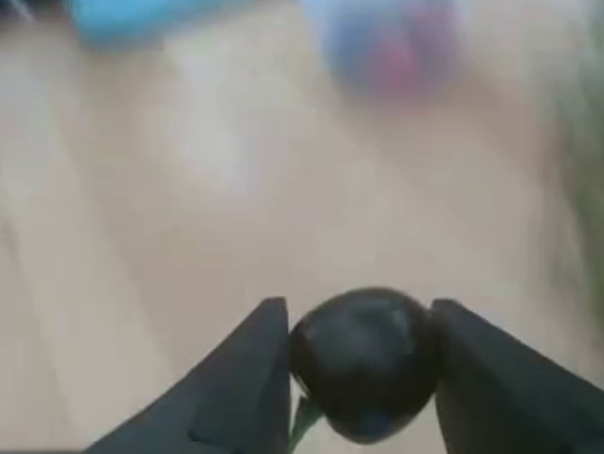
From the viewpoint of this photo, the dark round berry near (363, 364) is 10.0 cm away.
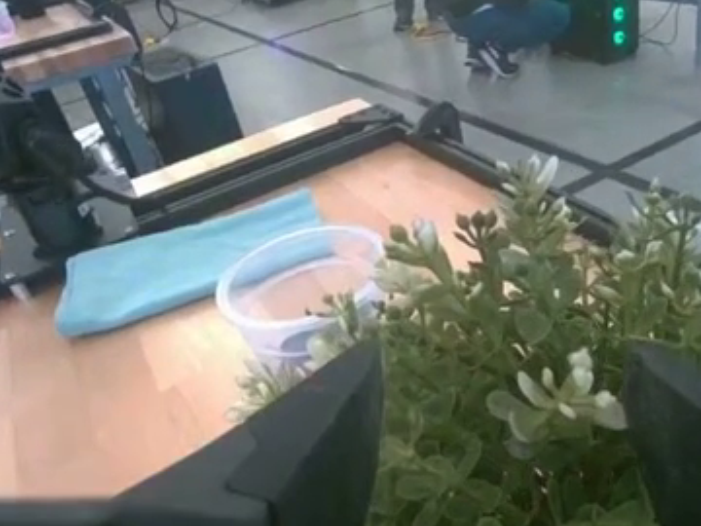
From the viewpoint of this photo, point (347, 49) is 417.6 cm away.
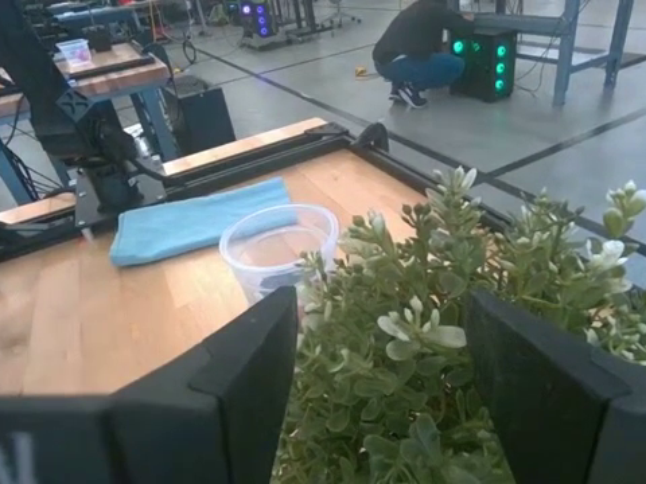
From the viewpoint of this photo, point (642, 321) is 12.2 cm away.
